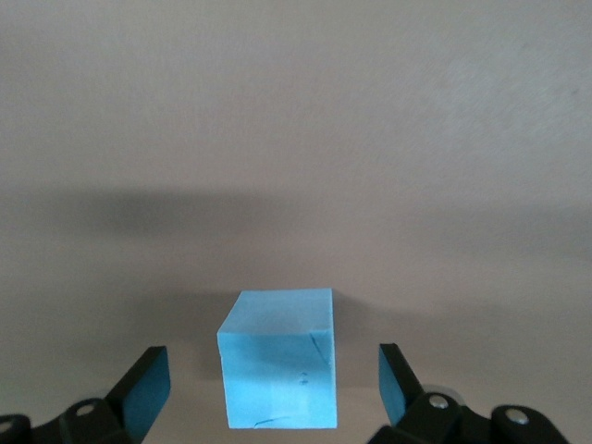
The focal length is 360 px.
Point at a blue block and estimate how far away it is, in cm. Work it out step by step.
Location: (276, 339)
Edges: (222, 362), (334, 358)
Size in pixels = sqrt((334 - 222)**2 + (362 - 358)**2) = 112 px
Real size ~ 5.8 cm
Distance = focal length * real size / size in pixels = 360 * 5.8 / 112 = 18.6 cm
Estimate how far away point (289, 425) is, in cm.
19.1
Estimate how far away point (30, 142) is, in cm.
23.7
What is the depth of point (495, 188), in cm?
21.6
